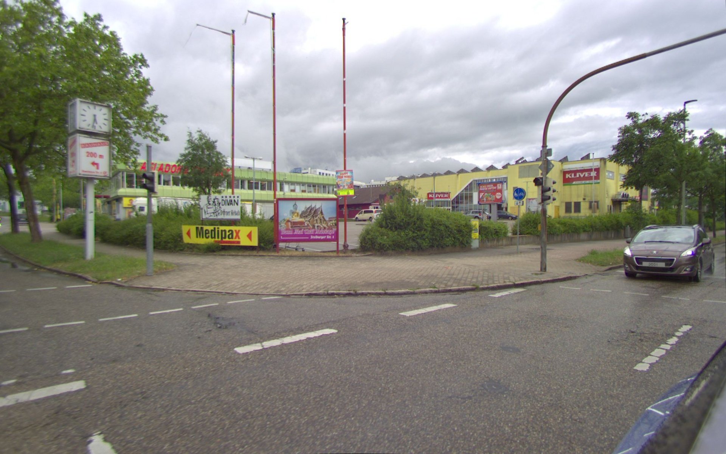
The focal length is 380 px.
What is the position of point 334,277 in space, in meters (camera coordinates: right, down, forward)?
(-0.62, 1.43, 10.13)

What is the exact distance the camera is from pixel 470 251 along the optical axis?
1744cm

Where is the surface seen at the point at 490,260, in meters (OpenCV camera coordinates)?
(5.06, 1.38, 14.31)

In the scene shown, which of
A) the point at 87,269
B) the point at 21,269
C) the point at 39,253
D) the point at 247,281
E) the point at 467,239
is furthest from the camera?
the point at 467,239

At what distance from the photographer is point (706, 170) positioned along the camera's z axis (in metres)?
27.6

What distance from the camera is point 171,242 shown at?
1544 cm

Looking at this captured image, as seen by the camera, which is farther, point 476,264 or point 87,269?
point 476,264

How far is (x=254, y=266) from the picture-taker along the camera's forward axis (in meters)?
11.6

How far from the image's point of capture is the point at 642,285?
32.0 feet

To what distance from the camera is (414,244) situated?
16.1 metres

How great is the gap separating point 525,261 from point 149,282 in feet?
41.3

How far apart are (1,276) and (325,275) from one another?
9140mm

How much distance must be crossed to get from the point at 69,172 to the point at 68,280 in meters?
4.53

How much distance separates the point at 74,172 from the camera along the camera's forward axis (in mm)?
12444

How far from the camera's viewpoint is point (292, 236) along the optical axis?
14477 mm

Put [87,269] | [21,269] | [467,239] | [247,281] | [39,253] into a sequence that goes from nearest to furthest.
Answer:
[247,281] → [87,269] → [21,269] → [39,253] → [467,239]

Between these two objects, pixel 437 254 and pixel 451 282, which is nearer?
pixel 451 282

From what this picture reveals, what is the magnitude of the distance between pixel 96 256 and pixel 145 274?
14.3 feet

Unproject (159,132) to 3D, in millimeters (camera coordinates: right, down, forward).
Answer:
(-11130, -4832, 20966)

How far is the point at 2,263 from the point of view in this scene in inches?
534

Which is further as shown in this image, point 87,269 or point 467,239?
point 467,239

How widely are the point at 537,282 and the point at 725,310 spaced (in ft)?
12.9

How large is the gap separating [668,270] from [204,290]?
1243 cm
